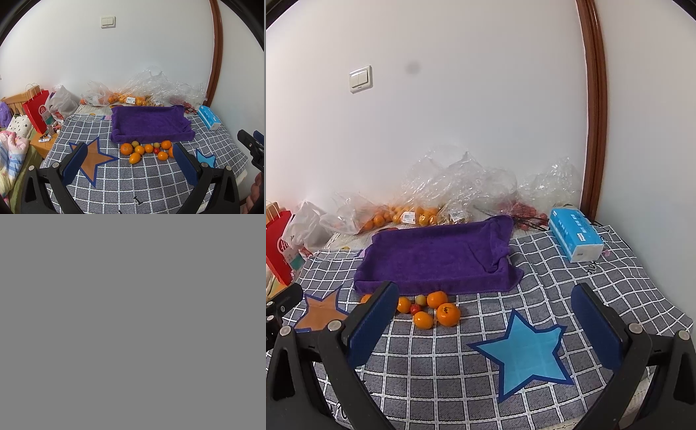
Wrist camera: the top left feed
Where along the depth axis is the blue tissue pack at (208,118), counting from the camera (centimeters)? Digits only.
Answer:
43.2
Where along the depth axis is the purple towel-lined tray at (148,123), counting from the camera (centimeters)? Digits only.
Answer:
46.7
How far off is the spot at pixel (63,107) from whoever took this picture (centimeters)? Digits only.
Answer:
55.5
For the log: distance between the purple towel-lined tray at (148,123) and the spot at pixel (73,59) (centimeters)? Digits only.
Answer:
63.1
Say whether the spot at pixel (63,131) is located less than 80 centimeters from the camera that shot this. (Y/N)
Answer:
Y
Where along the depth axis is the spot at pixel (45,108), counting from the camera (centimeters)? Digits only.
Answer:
58.6
